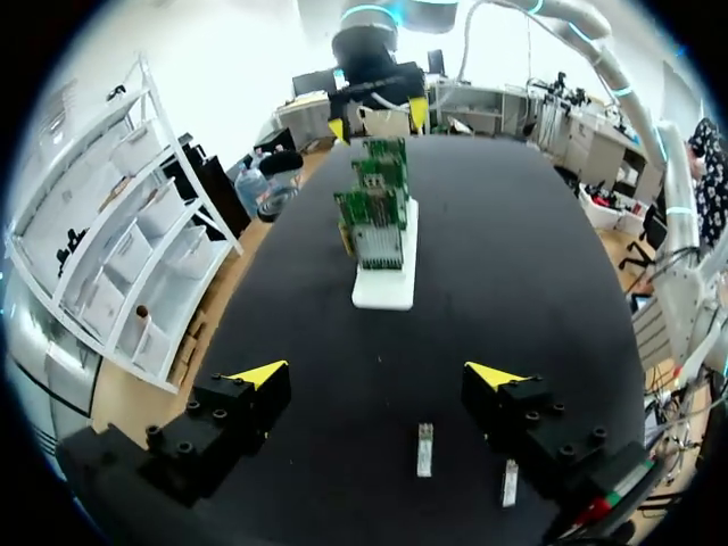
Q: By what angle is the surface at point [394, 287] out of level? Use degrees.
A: approximately 2°
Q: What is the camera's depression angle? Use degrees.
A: approximately 49°
